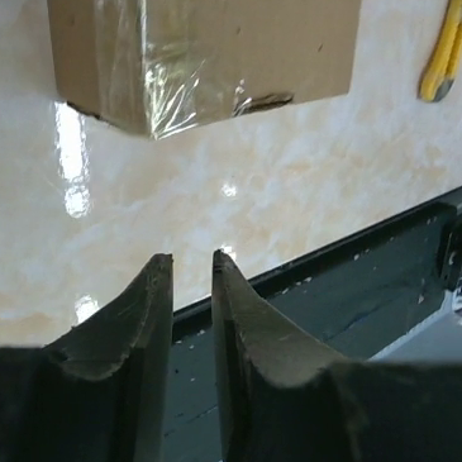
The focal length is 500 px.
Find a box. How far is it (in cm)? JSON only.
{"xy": [201, 10], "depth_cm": 14.8}
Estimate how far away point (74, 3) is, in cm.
16.1
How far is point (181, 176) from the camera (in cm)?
24.5
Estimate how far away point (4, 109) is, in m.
0.182
